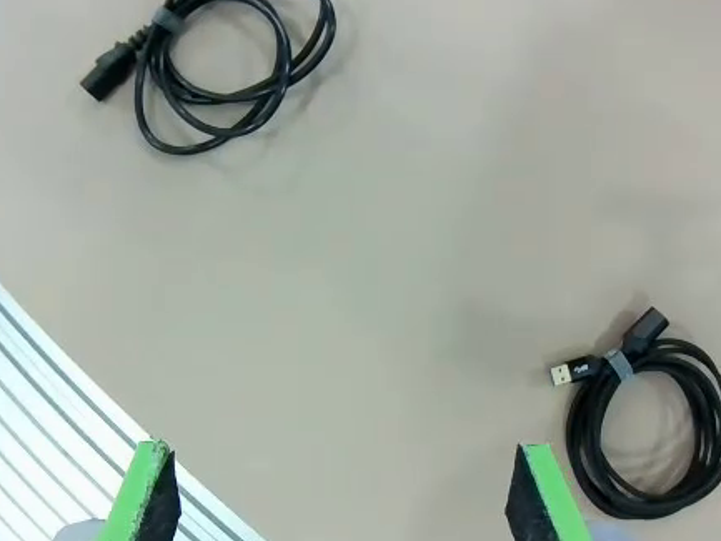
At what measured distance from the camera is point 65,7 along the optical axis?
1.337 ft

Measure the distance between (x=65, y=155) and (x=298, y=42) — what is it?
0.616 ft

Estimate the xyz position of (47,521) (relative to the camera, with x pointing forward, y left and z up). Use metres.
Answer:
(0.521, 0.320, -0.257)

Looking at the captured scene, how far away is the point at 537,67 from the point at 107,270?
0.33m

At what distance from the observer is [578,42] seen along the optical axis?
403mm

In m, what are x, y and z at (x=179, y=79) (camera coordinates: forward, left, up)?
(0.396, 0.126, 0.136)

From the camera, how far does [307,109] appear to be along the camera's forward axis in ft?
1.31

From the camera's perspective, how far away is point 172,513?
122mm

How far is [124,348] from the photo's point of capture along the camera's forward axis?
389 mm

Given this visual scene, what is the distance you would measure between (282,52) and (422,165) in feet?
0.40

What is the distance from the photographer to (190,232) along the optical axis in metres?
0.39

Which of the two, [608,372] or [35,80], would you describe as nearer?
[608,372]

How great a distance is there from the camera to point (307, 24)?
404 mm

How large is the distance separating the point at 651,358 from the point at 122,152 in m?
0.39

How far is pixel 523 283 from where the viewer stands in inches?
15.38

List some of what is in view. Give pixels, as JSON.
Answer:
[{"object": "black power cable", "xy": [217, 42]}]
